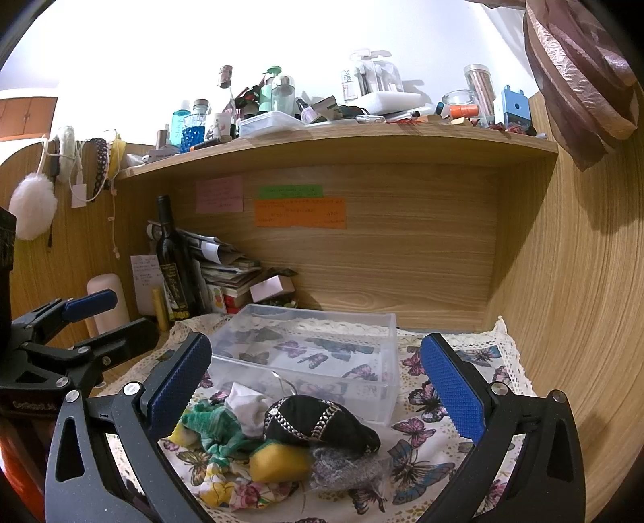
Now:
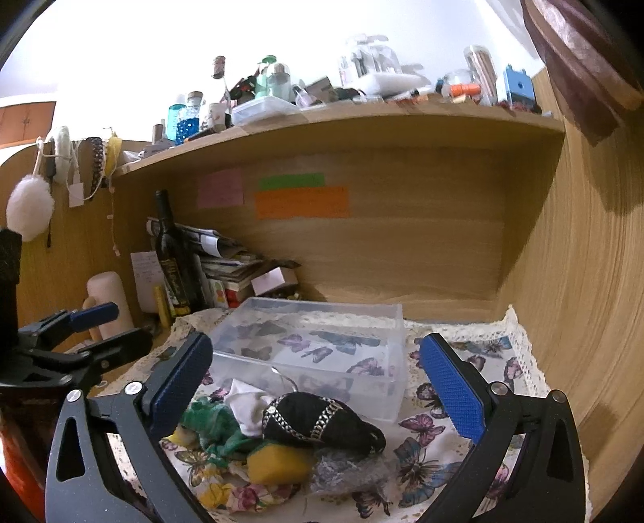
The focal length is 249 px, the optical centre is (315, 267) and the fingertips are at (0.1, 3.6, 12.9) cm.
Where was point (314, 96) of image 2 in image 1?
[319, 112]
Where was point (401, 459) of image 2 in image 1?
[394, 459]
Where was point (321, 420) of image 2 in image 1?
[321, 420]
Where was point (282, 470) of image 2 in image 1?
[284, 468]
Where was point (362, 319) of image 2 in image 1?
[357, 327]
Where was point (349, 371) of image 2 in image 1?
[344, 377]
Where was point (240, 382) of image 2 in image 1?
[239, 386]
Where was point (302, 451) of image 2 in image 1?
[302, 450]
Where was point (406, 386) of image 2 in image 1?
[398, 391]
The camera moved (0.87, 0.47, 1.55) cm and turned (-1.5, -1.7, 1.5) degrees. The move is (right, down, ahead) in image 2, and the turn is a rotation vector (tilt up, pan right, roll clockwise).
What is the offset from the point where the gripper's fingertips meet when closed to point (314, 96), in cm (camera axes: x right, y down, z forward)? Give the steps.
Match in image 1: (319, 112)
Lens distortion: too large to triangulate
Depth ≈ 22.3 cm
Right of the camera ≈ -0.1 cm
Down from the camera ≈ -18.4 cm
Offset = (right, down, depth) − fingertips = (-0.1, -18.4, 22.3) − (0.1, 3.6, 12.9) = (-0.2, -22.0, 9.4) cm
Would the fingertips close on that exact spot? no
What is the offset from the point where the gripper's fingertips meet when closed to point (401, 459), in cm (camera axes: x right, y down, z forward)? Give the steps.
Match in image 1: (394, 459)
Lens distortion: too large to triangulate
Depth ≈ 18.4 cm
Right of the camera ≈ 8.6 cm
Down from the camera ≈ 19.4 cm
Offset = (right, down, depth) − fingertips = (8.6, 19.4, 18.4) − (0.1, 3.6, 12.9) = (8.5, 15.8, 5.5) cm
Would the fingertips close on that exact spot? no
